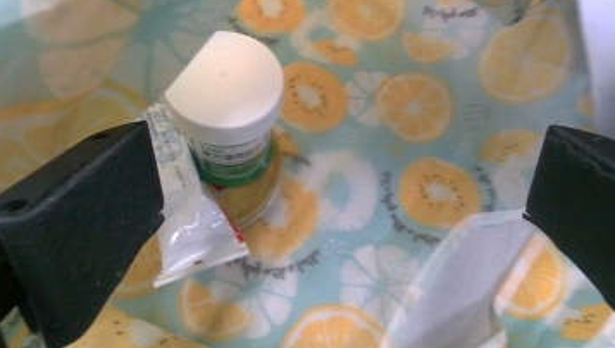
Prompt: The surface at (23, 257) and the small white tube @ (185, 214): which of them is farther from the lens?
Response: the small white tube @ (185, 214)

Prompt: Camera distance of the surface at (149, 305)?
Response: 16.4 cm

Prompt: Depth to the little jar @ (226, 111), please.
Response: 12.7 cm

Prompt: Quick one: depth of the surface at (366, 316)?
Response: 17.6 cm

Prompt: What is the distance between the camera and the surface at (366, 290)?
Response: 18.1 cm

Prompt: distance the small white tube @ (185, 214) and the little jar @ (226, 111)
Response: 4.4 cm

